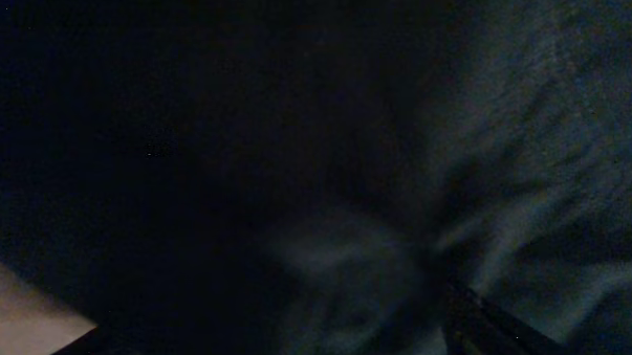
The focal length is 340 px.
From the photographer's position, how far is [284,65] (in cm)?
8.4

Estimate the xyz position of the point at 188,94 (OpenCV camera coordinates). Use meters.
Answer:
(-0.030, -0.020, 0.081)

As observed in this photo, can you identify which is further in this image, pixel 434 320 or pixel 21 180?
pixel 434 320

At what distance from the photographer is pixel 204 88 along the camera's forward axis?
8.1 centimetres

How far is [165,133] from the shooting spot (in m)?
0.082

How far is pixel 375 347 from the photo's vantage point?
0.342ft

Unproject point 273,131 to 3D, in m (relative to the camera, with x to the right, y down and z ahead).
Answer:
(-0.011, -0.012, 0.088)

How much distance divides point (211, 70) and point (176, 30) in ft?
0.041

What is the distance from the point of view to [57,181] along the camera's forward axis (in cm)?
7.8

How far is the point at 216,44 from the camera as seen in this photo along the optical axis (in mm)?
79

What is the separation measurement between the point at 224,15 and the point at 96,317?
84 millimetres

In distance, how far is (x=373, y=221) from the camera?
3.95 inches

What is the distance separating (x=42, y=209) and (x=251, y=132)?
2.05 inches

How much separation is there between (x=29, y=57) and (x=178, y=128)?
0.033 meters

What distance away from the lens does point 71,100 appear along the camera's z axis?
0.076 metres

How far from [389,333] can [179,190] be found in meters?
0.076

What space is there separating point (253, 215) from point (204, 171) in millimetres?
17

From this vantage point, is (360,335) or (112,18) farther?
(360,335)

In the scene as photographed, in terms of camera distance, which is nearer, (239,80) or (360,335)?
(239,80)

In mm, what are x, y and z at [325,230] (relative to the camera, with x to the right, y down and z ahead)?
(3, 15, 97)

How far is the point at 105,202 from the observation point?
3.21 inches
